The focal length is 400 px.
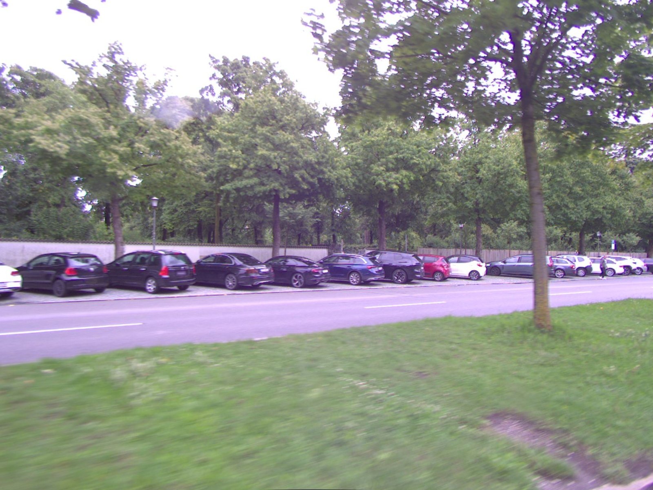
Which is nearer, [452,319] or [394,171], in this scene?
[452,319]

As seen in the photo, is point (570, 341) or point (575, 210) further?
point (575, 210)

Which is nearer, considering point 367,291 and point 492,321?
point 492,321

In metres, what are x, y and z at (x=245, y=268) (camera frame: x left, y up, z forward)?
(3.31, -0.91, 16.29)

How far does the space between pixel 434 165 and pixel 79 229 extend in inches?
941

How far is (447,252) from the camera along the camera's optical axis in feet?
152

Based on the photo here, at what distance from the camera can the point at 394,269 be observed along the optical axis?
21602 mm

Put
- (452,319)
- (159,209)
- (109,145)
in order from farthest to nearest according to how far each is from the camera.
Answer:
(159,209), (109,145), (452,319)

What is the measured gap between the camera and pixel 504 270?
29238mm

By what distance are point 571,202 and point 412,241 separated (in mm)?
15657

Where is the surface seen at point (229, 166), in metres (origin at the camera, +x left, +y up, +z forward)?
(4.79, 3.71, 19.66)

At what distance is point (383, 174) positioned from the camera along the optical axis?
2207 centimetres

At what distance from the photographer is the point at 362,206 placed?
2539cm

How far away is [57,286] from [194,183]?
25.2 ft

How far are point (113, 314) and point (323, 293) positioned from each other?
747 cm

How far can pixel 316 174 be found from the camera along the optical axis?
20061 millimetres

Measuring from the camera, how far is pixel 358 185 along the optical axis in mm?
24984

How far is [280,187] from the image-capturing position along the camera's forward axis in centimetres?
1919

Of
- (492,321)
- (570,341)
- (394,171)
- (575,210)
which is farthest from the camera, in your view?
(575,210)

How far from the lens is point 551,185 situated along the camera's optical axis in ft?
103

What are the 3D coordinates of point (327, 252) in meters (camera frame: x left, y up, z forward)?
(-0.06, -0.69, 37.13)

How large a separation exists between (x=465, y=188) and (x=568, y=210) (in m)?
8.58

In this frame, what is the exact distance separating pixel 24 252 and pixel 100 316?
20896 mm
